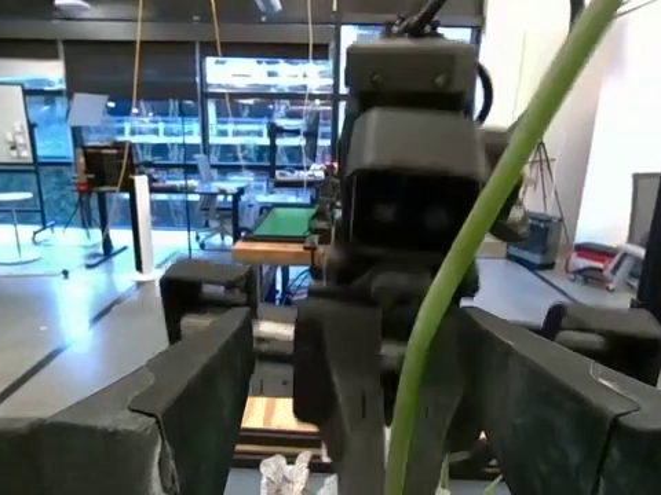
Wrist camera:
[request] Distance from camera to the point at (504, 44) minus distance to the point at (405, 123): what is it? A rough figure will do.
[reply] 444 centimetres
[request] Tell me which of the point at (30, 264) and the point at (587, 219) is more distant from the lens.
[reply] the point at (587, 219)
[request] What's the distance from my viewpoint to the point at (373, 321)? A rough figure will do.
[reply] 16 centimetres
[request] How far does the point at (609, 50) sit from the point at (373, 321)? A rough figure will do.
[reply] 524 centimetres
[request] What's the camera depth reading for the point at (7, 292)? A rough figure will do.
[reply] 340 centimetres
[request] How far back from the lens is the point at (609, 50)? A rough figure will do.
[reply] 429 centimetres
